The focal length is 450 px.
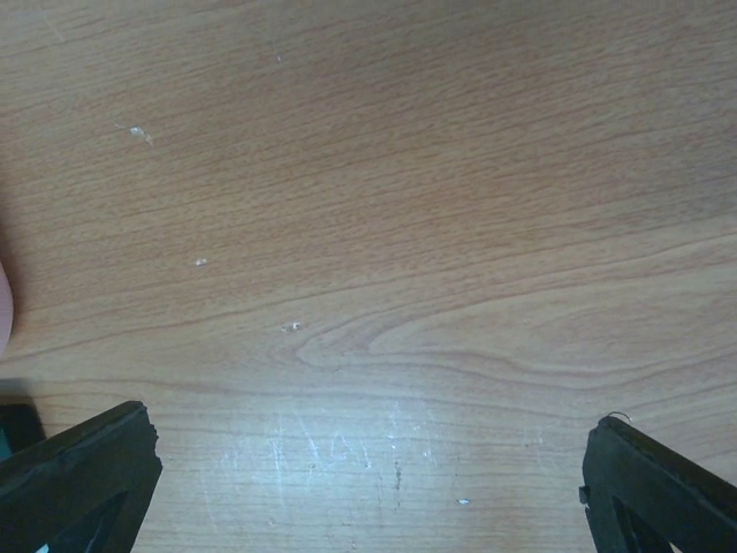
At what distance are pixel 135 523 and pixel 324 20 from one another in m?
0.134

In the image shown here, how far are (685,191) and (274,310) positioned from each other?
0.132 metres

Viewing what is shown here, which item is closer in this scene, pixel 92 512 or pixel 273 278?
pixel 92 512

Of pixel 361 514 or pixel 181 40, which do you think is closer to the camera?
pixel 181 40

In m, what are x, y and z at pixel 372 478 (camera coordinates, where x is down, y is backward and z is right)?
(0.076, -0.168, 0.001)

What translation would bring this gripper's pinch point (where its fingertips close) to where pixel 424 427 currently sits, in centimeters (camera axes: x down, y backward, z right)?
(2.0, -6.4, 1.8)

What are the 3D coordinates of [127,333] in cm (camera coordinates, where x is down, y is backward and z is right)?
(2.2, -16.9, -9.1)

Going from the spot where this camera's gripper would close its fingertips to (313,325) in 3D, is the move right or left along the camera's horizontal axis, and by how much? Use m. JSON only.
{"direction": "left", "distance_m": 0.020}

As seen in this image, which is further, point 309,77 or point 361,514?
point 361,514

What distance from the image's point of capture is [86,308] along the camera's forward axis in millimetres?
169

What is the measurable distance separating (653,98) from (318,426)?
0.488 feet

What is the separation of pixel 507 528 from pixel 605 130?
0.140m

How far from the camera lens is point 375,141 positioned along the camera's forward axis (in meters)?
0.137

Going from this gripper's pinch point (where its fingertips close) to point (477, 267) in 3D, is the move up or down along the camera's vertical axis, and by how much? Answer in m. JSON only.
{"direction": "up", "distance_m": 0.036}

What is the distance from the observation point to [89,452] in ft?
0.244

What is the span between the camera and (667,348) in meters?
0.139

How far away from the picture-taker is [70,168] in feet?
0.511

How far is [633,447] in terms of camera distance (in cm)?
7.6

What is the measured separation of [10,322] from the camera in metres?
0.167

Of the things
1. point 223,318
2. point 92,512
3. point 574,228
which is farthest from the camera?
point 223,318

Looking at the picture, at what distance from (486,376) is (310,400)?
6.3 cm

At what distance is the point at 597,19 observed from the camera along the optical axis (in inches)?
4.73

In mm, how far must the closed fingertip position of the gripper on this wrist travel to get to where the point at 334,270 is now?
66

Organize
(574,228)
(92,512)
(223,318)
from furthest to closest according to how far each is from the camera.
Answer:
1. (223,318)
2. (574,228)
3. (92,512)

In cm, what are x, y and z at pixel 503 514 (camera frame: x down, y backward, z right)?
(8.7, -16.3, 4.9)

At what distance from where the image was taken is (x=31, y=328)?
176 mm

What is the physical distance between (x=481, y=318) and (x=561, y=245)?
3.3cm
